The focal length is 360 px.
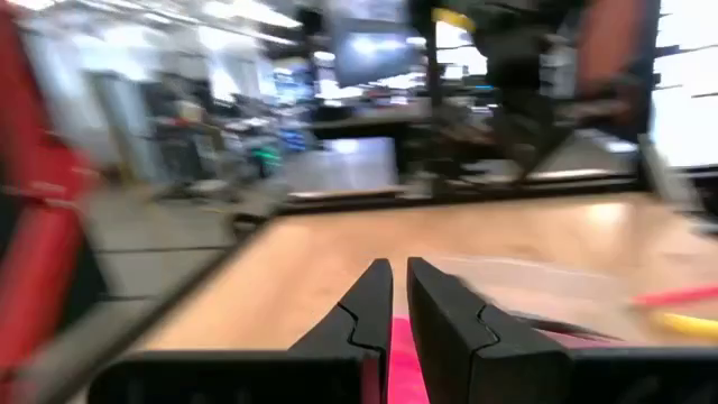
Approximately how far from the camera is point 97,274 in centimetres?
231.9

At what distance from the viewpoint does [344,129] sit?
4.129 feet

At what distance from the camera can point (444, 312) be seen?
0.236ft

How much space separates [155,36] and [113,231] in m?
2.43

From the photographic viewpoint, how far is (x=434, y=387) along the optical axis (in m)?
0.08

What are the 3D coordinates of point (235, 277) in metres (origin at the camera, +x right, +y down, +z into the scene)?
(-0.200, 0.114, 0.574)

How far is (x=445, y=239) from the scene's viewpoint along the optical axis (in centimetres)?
60.0

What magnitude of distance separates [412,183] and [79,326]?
235.1cm

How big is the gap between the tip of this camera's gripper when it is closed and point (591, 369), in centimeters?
7.5

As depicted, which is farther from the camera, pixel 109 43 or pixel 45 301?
pixel 109 43

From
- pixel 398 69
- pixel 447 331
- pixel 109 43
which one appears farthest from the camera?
pixel 109 43

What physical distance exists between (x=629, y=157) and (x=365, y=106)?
2.851 feet

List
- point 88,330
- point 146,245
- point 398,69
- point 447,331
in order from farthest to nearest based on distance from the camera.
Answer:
point 146,245 > point 88,330 > point 398,69 > point 447,331

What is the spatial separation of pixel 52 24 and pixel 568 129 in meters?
5.61

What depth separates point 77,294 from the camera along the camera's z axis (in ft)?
7.11

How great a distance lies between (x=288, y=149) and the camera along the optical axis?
16.543 feet

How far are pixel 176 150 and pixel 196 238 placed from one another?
1.77 meters

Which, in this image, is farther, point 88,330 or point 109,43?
point 109,43

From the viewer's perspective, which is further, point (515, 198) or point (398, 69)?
point (398, 69)

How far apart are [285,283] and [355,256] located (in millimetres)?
119

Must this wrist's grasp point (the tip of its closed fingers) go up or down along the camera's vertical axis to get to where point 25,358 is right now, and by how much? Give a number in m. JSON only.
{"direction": "down", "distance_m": 0.071}

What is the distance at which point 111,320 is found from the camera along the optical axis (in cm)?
218.3

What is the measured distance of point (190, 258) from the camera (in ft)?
9.63

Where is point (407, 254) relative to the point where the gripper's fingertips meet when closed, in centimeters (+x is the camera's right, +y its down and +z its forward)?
(6.2, 5.6, 46.0)

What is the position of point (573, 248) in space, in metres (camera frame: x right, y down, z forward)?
(0.298, 0.060, 0.507)

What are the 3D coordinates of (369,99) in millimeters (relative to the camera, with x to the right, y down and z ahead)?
(29, -395, 1348)

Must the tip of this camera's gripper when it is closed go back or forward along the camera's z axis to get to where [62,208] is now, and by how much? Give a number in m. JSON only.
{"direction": "forward", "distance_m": 0.146}
